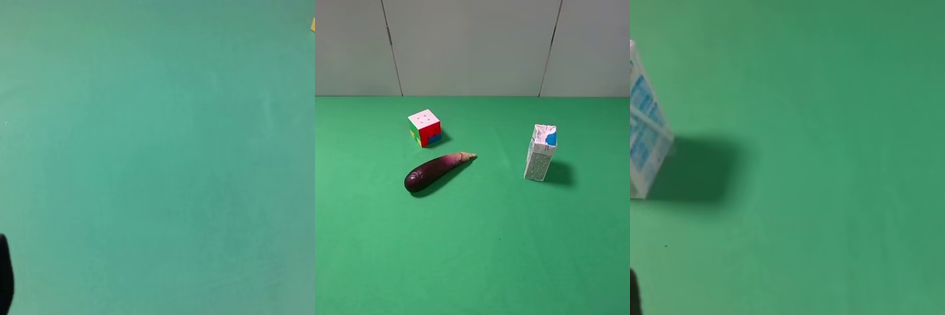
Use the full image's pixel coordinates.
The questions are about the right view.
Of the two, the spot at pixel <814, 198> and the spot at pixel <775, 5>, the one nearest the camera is the spot at pixel <814, 198>.
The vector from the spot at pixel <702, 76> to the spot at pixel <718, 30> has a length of 66 mm.
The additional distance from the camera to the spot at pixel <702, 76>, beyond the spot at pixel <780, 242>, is 121 mm.
